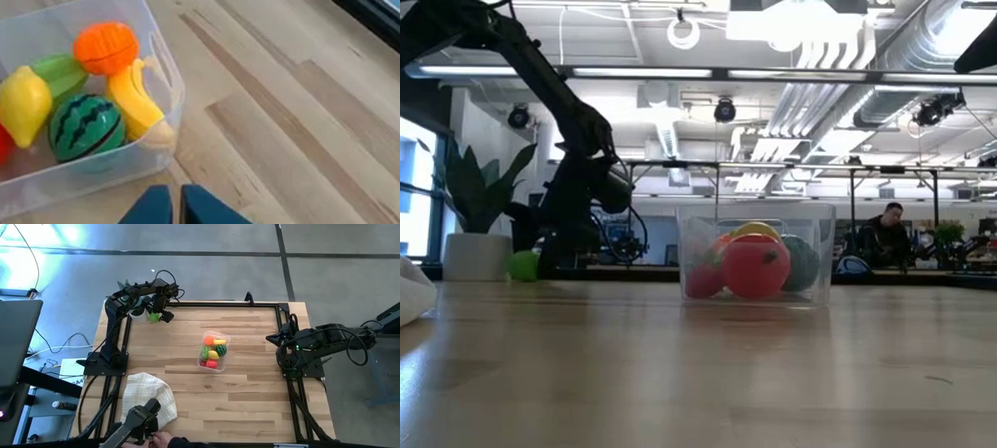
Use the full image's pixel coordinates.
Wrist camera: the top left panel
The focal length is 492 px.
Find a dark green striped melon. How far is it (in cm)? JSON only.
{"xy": [89, 127], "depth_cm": 36.5}
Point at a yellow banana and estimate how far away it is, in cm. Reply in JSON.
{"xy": [145, 99], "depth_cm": 39.5}
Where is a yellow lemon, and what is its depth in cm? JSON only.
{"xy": [24, 105], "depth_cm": 37.1}
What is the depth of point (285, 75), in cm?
44.8
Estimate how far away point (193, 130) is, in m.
0.42
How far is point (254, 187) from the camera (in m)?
0.38
